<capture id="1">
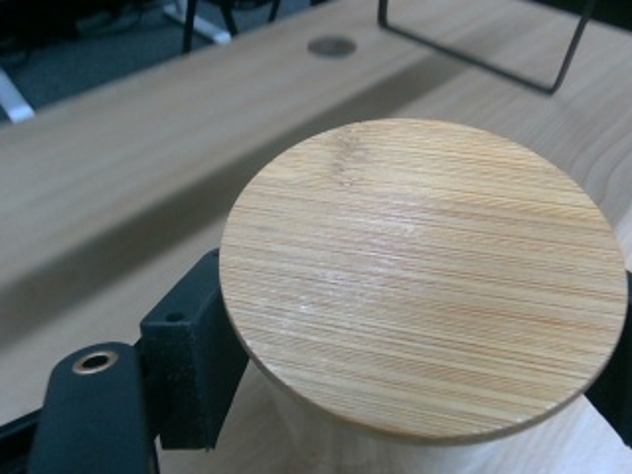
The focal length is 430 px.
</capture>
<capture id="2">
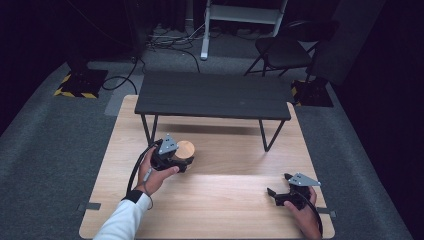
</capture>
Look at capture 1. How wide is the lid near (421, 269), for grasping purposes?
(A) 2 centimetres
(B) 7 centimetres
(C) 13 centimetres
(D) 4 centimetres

B

